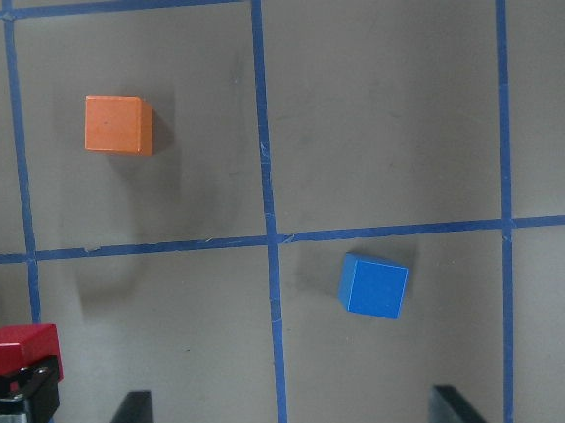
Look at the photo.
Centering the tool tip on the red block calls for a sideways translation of 19.1 centimeters left.
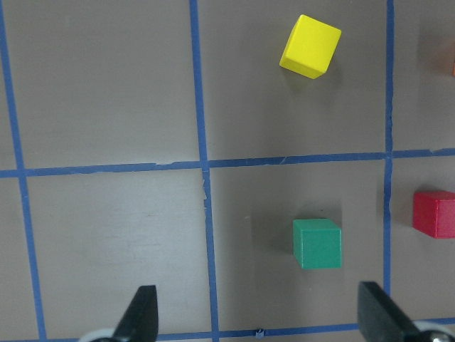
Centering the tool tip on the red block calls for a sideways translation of 23.5 centimeters right.
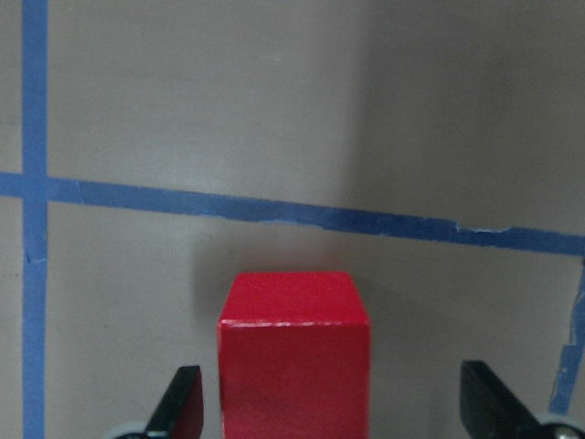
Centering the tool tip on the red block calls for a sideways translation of 1.3 centimeters left.
